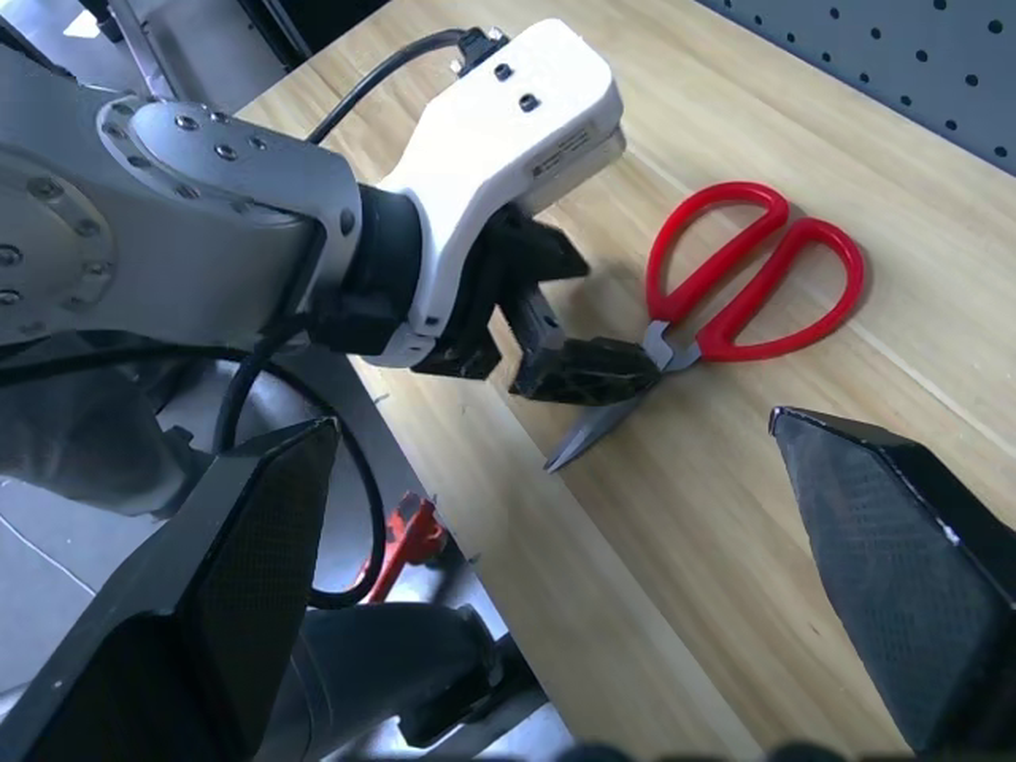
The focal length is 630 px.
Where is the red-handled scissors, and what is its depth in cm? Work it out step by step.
Position in the image: (715, 345)
Opposite edges: (646, 285), (861, 254)
Apparent size = sqrt((861 - 646)^2 + (285 - 254)^2) = 217 px
True size ≈ 9.2 cm
Distance = focal length * true size / apparent size = 630 * 9.2 / 217 = 26.7 cm
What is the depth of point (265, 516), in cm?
7.6
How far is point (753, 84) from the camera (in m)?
0.338
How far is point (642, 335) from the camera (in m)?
0.293
